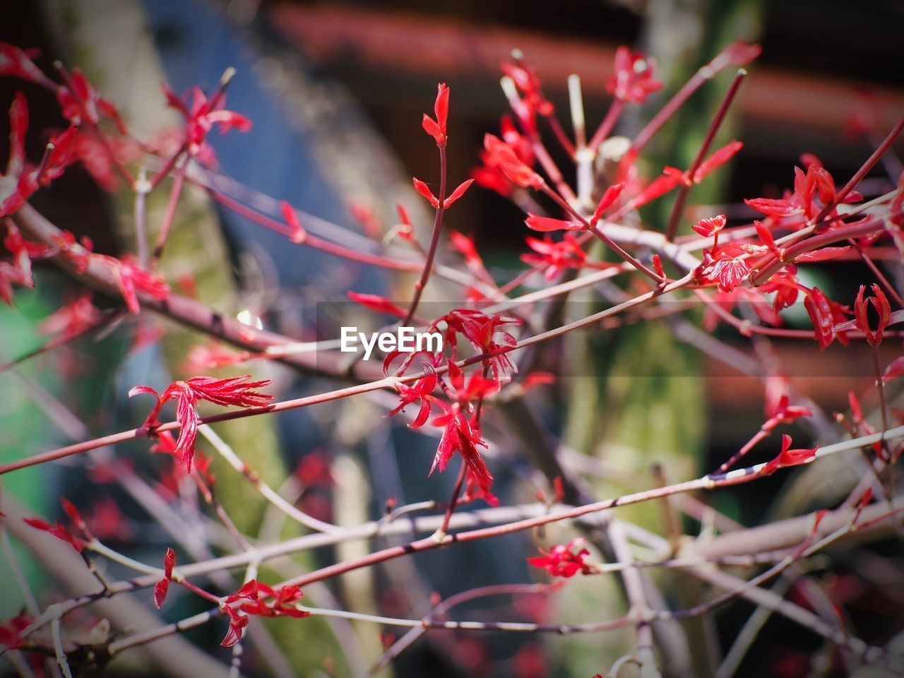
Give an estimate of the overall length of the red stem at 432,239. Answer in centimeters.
5.0 cm.
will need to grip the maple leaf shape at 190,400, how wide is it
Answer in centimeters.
2.2 cm.
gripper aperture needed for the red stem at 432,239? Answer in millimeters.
2 mm.
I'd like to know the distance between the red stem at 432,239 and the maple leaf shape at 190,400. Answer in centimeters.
7.1 cm.
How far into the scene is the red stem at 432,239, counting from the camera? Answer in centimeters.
19.9 cm.
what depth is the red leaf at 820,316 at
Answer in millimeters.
189 mm.
